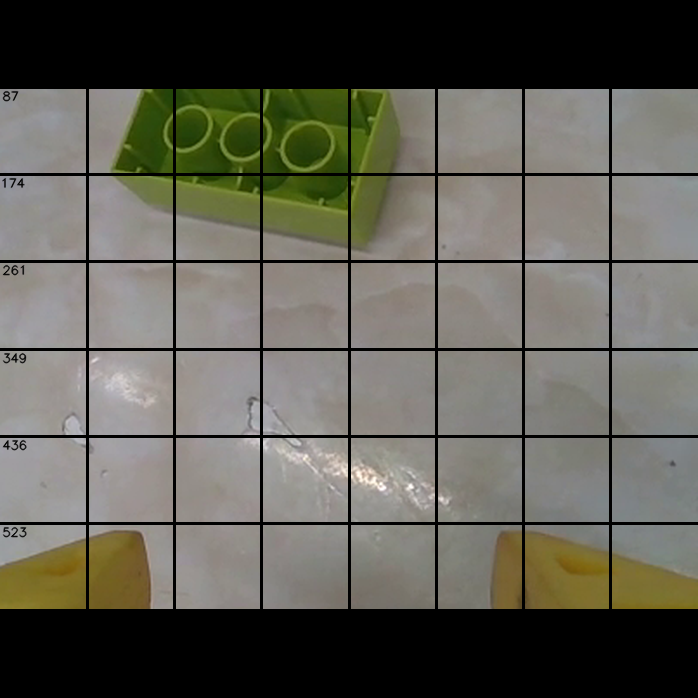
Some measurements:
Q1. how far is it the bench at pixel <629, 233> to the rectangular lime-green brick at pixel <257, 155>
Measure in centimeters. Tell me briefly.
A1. Around 8.7 centimetres.

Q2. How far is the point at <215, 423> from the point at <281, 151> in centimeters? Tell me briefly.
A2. About 6.7 centimetres apart.

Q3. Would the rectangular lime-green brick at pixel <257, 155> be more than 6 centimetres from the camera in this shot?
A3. Yes.

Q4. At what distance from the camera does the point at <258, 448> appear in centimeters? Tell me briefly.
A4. That's 16.3 centimetres.

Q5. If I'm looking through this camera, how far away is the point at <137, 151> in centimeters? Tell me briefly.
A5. Approximately 16.6 centimetres.

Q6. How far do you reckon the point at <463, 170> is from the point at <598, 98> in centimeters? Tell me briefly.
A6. approx 3.7 centimetres

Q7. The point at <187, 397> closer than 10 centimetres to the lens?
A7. No.

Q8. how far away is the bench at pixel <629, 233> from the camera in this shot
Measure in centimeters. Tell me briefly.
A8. 15.6 centimetres.

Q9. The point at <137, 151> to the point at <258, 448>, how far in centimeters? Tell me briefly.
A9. approx 8.0 centimetres

